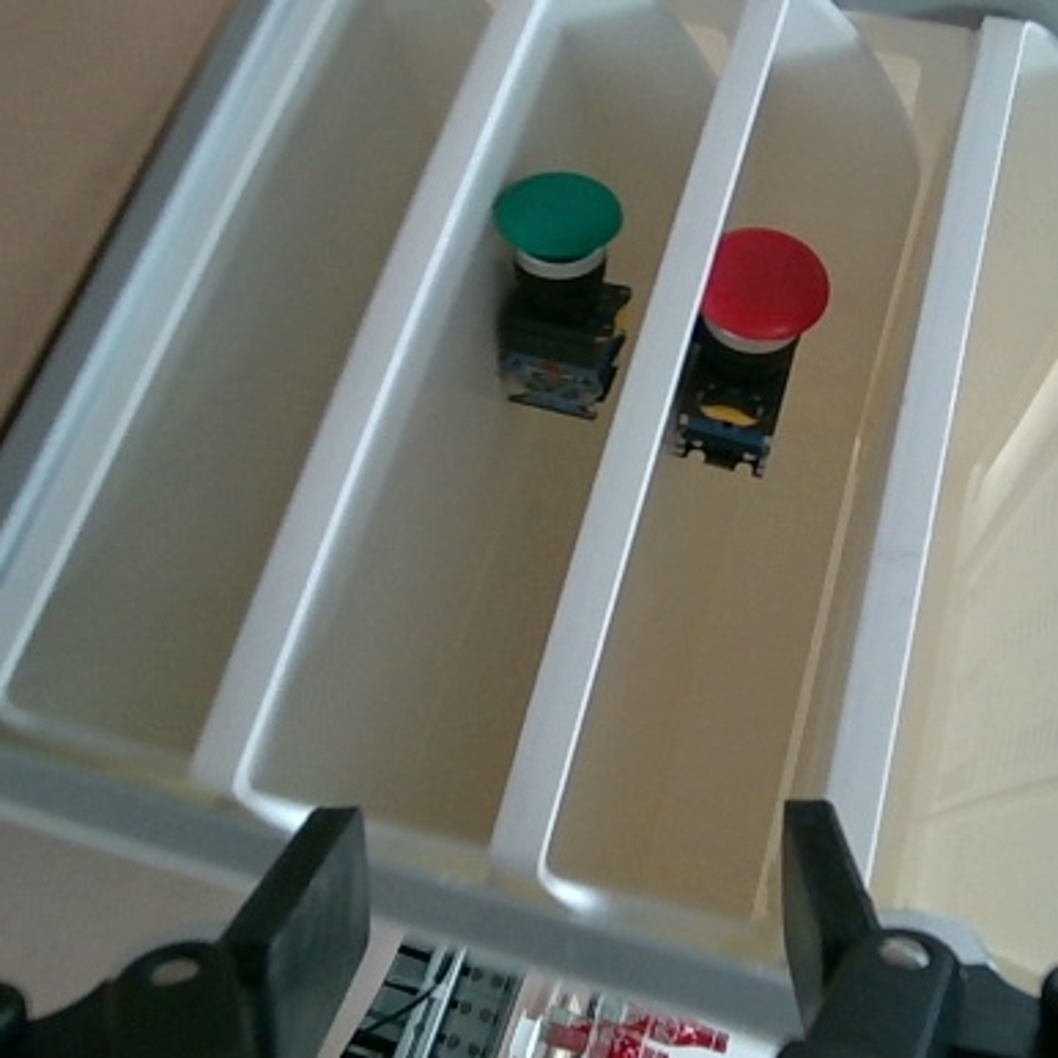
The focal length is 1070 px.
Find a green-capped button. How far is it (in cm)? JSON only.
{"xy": [555, 217], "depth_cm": 32.0}
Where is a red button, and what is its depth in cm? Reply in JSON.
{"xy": [766, 294], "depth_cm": 29.5}
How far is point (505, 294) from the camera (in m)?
0.35
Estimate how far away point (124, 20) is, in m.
0.27
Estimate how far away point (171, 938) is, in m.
0.41
